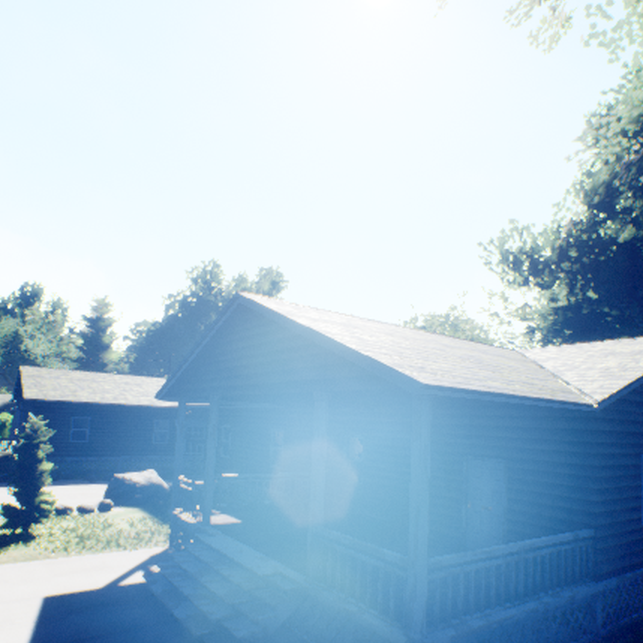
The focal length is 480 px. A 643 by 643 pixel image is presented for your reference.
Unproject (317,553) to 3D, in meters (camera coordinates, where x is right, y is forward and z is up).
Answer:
(-0.08, 8.14, -4.20)

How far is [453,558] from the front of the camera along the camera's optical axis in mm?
6653

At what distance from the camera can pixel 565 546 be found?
8385mm

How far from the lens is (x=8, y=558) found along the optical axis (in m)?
12.0

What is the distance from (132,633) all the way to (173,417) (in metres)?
25.8

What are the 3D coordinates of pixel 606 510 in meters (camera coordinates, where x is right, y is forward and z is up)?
(5.78, 9.27, -3.88)

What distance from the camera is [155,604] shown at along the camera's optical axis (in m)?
9.40

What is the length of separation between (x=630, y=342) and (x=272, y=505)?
12.1 meters

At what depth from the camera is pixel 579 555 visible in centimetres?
908

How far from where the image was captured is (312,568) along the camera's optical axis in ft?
26.4

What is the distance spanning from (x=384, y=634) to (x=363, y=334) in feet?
16.7

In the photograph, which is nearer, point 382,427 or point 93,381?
point 382,427

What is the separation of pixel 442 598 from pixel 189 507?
7981 mm

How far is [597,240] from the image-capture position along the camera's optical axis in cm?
2525

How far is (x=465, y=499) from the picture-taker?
11.5m

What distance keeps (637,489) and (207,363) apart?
10959 millimetres

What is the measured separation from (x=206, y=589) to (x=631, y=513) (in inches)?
360

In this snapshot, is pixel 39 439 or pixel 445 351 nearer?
pixel 445 351

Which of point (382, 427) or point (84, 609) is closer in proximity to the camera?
point (84, 609)

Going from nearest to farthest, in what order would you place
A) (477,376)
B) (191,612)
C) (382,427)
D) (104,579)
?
(477,376)
(191,612)
(104,579)
(382,427)

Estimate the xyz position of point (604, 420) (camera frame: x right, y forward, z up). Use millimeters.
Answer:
(5842, 9635, -2101)

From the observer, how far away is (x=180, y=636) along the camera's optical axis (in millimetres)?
8045

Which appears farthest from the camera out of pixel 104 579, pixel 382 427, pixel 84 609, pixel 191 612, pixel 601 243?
pixel 601 243
